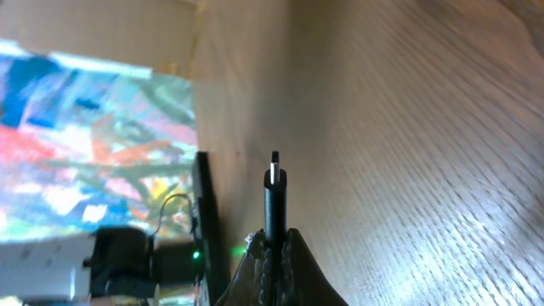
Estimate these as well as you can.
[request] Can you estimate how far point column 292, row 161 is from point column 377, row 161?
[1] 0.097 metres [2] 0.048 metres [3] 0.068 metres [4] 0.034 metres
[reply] 1
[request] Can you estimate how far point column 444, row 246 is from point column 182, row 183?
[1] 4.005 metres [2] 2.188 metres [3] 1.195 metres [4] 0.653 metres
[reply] 3
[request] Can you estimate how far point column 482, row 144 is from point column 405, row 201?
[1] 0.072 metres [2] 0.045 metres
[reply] 2
